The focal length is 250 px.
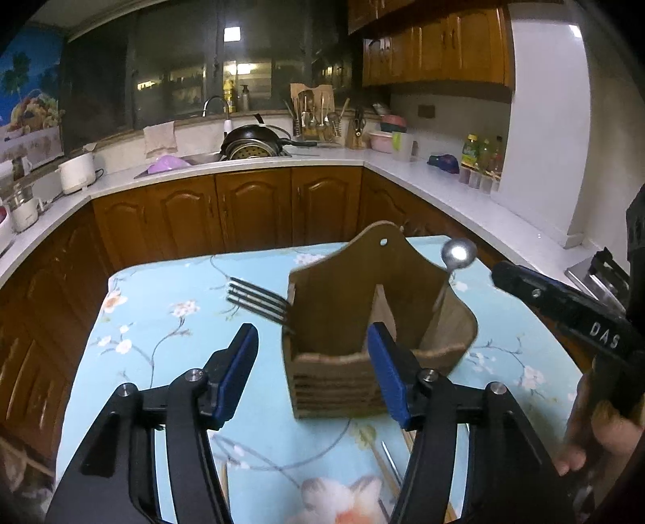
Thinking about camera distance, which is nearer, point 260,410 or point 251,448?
point 251,448

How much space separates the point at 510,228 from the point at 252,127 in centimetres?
116.5

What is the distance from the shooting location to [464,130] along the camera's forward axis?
1009 mm

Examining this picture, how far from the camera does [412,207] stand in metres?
0.823

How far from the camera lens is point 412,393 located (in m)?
0.068

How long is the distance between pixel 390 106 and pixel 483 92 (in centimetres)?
101.9

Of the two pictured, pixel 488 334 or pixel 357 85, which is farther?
pixel 357 85

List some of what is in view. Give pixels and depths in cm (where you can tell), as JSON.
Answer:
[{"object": "fork", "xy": [258, 302]}, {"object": "wooden holder", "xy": [363, 318], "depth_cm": 21.6}, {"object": "floral tablecloth", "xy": [169, 322], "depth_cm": 31.8}]

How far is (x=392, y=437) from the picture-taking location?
0.650 feet

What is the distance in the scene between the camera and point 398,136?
1.105 metres

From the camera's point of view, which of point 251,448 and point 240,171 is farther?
point 240,171

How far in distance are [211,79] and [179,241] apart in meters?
1.150

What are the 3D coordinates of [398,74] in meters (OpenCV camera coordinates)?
(0.496, -1.073, 1.034)

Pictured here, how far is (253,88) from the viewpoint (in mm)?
1353

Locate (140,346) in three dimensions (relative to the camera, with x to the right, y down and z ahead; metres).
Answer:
(-0.237, 0.114, 0.274)

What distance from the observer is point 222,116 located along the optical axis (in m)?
1.286

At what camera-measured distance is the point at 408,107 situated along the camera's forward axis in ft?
4.647

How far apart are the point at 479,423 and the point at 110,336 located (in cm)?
42.9
